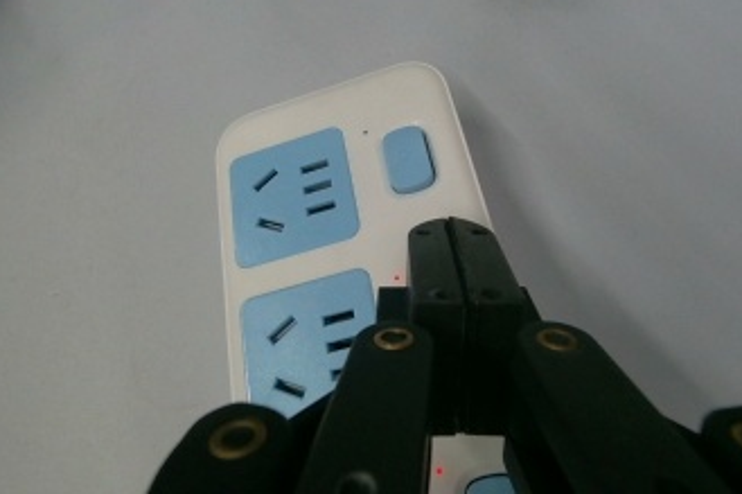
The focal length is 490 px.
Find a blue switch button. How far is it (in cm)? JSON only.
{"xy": [409, 159], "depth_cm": 12.4}
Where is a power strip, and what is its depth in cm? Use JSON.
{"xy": [292, 213], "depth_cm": 12.8}
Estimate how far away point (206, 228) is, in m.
0.168
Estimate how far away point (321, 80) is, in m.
0.180
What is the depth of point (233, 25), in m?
0.201
